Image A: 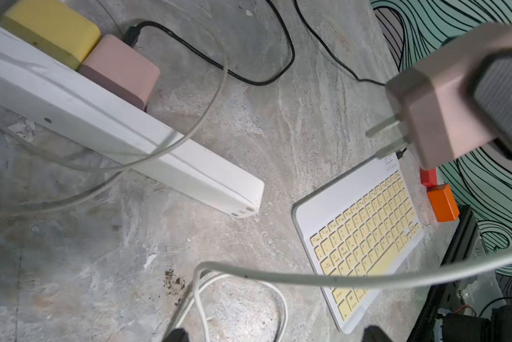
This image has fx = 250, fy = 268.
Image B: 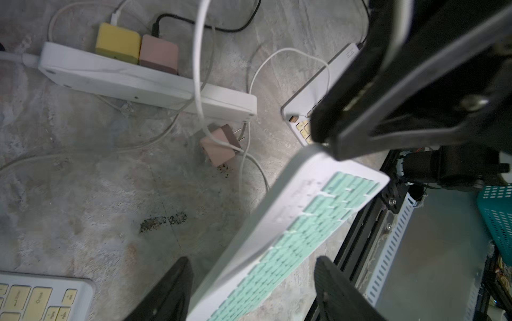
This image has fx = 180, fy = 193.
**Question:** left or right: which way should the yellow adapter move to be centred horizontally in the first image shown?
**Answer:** right

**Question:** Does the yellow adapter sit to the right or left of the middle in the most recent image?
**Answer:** left

